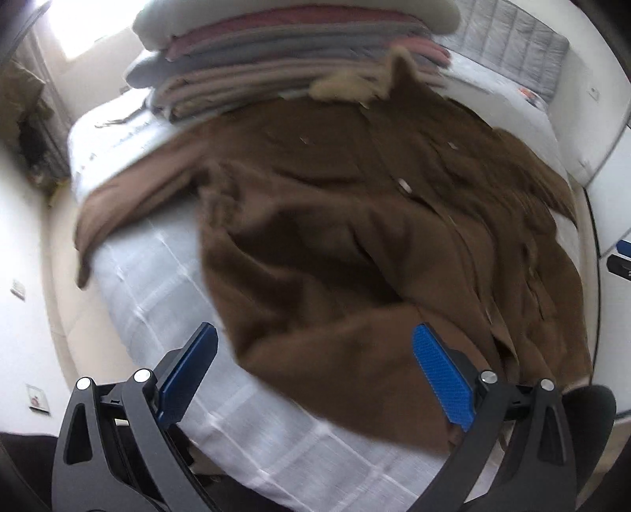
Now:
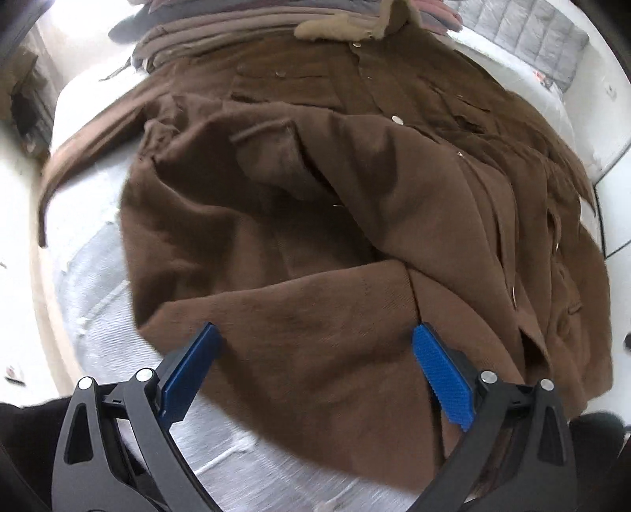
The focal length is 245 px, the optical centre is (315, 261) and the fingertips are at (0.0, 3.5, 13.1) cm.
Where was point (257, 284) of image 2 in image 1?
[323, 323]
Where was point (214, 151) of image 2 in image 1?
[279, 227]
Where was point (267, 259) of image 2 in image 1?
[327, 306]
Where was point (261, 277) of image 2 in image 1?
[325, 319]
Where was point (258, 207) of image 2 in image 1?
[316, 267]
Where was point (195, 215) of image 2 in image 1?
[270, 276]
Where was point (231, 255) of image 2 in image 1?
[301, 304]
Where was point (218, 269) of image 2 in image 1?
[293, 315]
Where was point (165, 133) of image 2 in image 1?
[228, 205]
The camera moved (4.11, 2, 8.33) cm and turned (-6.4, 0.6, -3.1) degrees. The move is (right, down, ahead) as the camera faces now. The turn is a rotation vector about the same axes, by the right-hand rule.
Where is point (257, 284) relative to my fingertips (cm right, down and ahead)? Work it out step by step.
Same point in image 1: (323, 323)
Lens distortion: small
Without the rotation = (323, 323) rotated by (6.4, -0.6, 3.1) degrees = (318, 295)
Shift in x = 318 - 257 = 61 px
Pixels from centre = 318 - 315 = 3 px
Depth = (focal length * move right - pixels from centre * move ahead) / shift = (245 * 4.11 - 3 * 8.33) / 61 = (1006.95 - 24.99) / 61 = 981.96 / 61 = 16.1 cm
Right of the camera = (x - centre x) * depth / focal length = (257 - 315) * 16.1 / 245 = -3.8 cm
Down from the camera = (y - centre y) * depth / focal length = (284 - 261) * 16.1 / 245 = 1.5 cm
Offset = (right, down, depth) - fingertips = (-3.8, 1.5, 16.1) - (0.0, 3.5, 13.1) = (-3.8, -2.0, 3.0) cm
Between the fingers? no
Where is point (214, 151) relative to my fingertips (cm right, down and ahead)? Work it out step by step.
Same point in image 1: (279, 227)
Lens distortion: too large to triangulate
Estimated depth ~ 15.6 cm
Right of the camera ~ -7.4 cm
Down from the camera ~ -8.0 cm
Offset = (right, down, depth) - fingertips = (-7.4, -8.0, 15.6) - (0.0, 3.5, 13.1) = (-7.4, -11.5, 2.5) cm
Between the fingers? no
